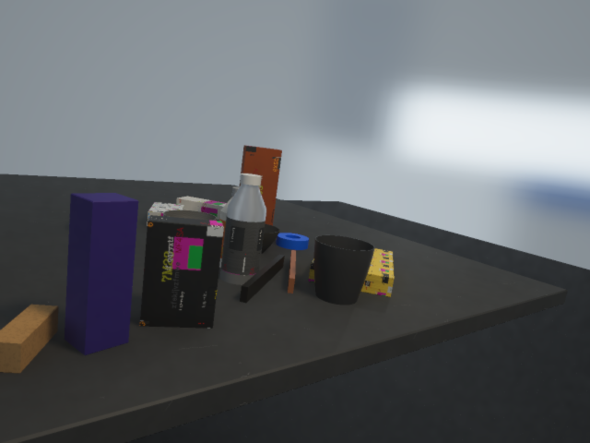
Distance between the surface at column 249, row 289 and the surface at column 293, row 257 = 18 cm
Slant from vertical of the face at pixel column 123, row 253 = 0 deg
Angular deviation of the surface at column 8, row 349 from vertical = 0 deg
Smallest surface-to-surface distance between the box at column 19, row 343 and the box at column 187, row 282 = 8 cm
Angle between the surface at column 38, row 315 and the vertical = 90 deg
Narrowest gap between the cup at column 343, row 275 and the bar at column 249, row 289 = 7 cm
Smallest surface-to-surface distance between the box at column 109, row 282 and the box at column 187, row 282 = 3 cm
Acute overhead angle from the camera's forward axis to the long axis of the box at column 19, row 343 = 9 deg
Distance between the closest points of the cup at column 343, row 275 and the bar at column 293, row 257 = 3 cm
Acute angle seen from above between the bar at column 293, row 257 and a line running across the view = 89 deg
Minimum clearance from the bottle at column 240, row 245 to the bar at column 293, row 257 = 5 cm
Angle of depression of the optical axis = 10 deg
